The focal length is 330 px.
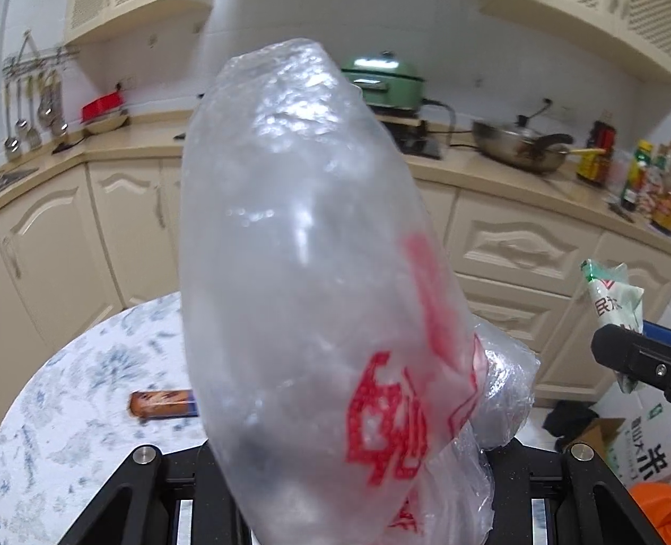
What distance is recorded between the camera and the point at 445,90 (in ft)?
3.255

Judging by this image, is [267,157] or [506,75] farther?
[506,75]

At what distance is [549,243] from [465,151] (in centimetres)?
33.8

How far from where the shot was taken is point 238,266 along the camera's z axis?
0.210 ft

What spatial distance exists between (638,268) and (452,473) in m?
0.958

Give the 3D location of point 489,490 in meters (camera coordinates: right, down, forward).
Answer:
(0.034, 0.049, 0.059)

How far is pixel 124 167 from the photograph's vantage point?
79.9 cm

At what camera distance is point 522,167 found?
0.752m

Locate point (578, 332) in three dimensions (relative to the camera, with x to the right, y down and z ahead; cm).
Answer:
(69.7, 16.8, 77.8)

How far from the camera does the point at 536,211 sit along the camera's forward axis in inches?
25.15

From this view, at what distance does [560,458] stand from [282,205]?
3.74 inches

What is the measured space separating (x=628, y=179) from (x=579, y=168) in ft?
0.670

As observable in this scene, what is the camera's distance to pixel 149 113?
118.9 centimetres

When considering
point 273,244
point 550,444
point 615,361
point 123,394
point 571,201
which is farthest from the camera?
point 550,444

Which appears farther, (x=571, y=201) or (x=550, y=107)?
(x=550, y=107)

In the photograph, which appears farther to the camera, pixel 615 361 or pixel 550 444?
pixel 550 444

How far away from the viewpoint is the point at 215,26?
999 mm

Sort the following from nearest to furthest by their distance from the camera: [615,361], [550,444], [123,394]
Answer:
[615,361] < [123,394] < [550,444]

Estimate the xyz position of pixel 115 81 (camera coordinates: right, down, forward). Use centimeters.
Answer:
(-106.4, -91.3, 116.0)

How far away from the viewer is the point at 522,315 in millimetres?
794

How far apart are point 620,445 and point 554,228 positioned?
0.665m

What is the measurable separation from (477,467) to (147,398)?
27.1cm

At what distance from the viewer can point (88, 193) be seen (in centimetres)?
87.4
